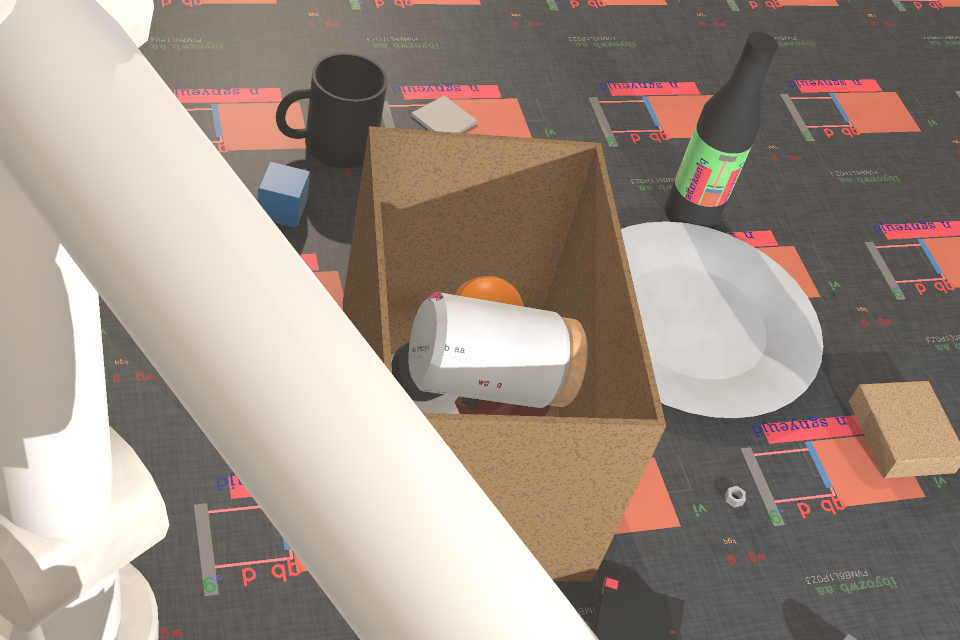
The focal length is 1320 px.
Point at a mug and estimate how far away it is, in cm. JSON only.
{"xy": [336, 116], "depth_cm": 132.5}
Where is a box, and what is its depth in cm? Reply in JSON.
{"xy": [906, 429], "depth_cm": 123.8}
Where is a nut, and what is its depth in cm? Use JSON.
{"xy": [738, 493], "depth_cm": 118.4}
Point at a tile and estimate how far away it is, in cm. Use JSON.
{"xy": [444, 116], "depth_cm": 145.2}
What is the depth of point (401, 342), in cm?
123.0
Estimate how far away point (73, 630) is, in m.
0.899
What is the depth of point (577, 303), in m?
1.163
